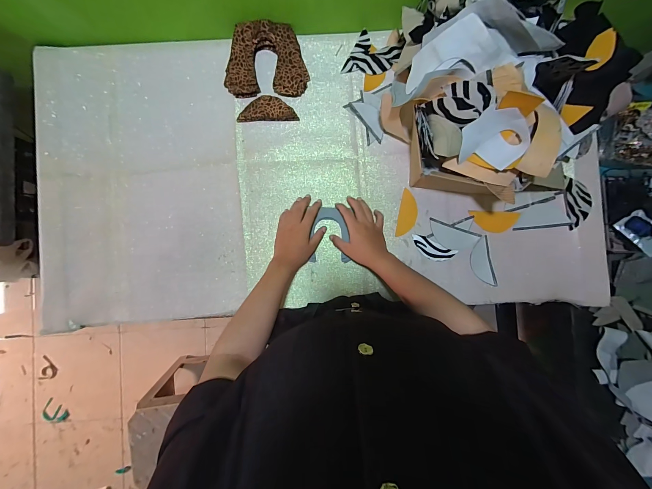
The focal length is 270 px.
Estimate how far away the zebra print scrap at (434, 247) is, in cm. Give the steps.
Edge pixels: (411, 235), (455, 255)
True span ≈ 10.4 cm
Apparent span = √((455 - 411)² + (255 - 235)²) = 48 px
Depth = focal length × true span / apparent span = 270 × 10.4 / 48 = 58.5 cm
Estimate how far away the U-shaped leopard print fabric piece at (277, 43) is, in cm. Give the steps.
Edge pixels: (224, 79), (310, 79)
True span ≈ 18.2 cm
Apparent span = 310 - 224 = 86 px
Depth = focal length × true span / apparent span = 270 × 18.2 / 86 = 57.1 cm
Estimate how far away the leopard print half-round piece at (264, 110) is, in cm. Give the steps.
Edge pixels: (236, 118), (298, 117)
True span ≈ 13.4 cm
Apparent span = √((298 - 236)² + (118 - 117)²) = 62 px
Depth = focal length × true span / apparent span = 270 × 13.4 / 62 = 58.4 cm
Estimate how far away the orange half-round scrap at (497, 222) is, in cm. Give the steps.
Edge pixels: (469, 214), (520, 214)
True span ≈ 11.0 cm
Apparent span = 520 - 469 = 51 px
Depth = focal length × true span / apparent span = 270 × 11.0 / 51 = 58.2 cm
